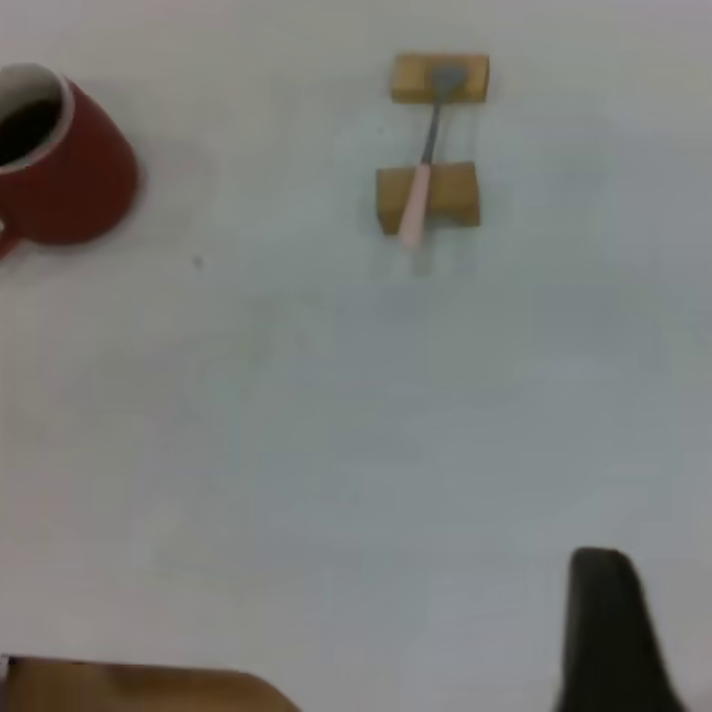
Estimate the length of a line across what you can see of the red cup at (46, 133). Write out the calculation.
Actual size ≈ 10.6 cm
Opposite edges: (46, 68), (46, 244)
Size in pixels = 244 − 68 = 176 px
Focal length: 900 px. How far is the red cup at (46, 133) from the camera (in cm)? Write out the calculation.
Depth = focal length × actual size ÷ size in pixels = 900 × 10.6 ÷ 176 = 54.2 cm
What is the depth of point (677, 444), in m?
0.50
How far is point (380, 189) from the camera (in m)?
0.55
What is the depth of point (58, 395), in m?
0.56
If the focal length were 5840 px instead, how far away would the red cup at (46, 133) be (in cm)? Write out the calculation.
Depth = focal length × actual size ÷ size in pixels = 5840 × 10.6 ÷ 176 = 351.7 cm
